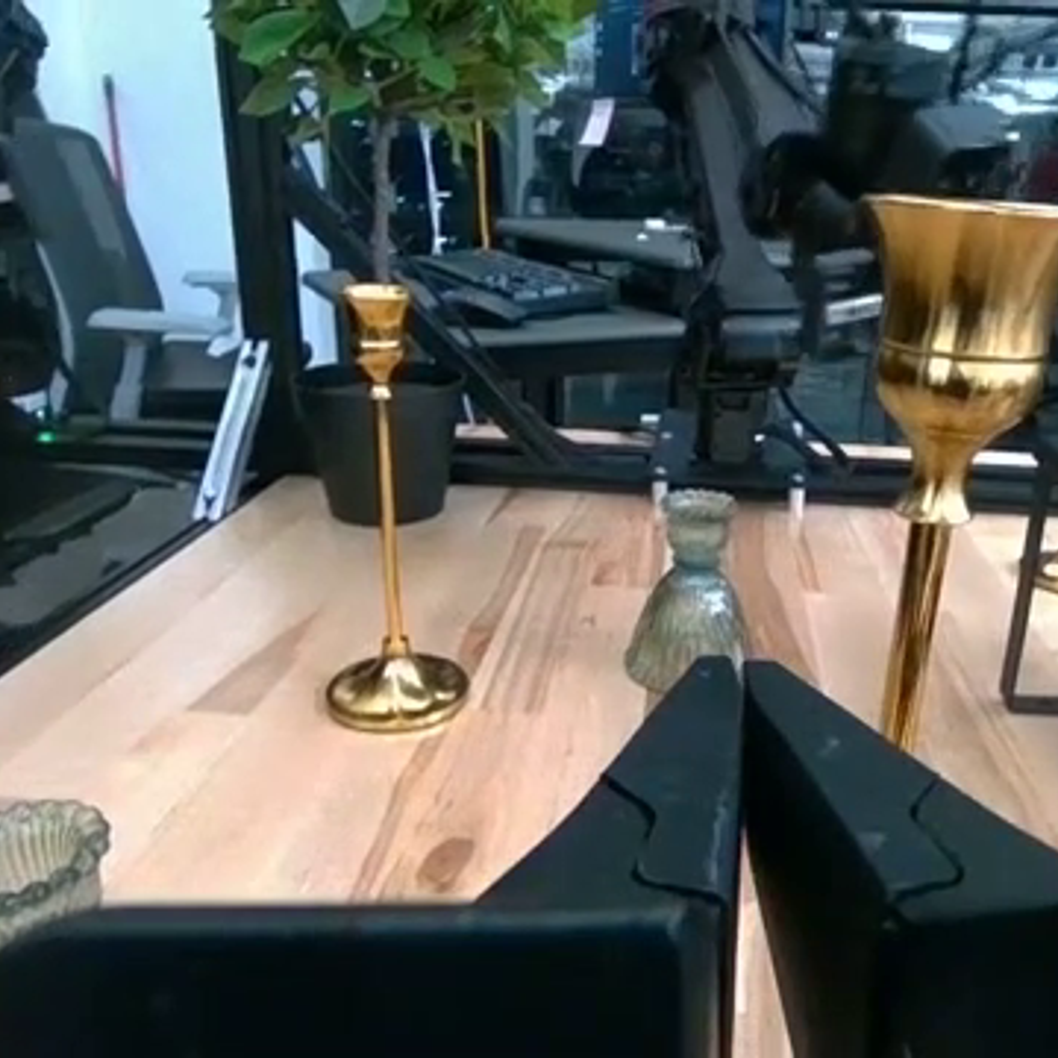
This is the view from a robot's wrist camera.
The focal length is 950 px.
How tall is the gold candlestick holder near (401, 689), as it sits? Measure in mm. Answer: 190 millimeters
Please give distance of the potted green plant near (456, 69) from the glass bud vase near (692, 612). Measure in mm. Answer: 355 millimeters
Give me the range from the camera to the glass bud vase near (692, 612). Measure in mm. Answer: 485 millimeters
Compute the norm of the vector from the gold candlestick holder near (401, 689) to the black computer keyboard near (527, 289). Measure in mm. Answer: 854 millimeters
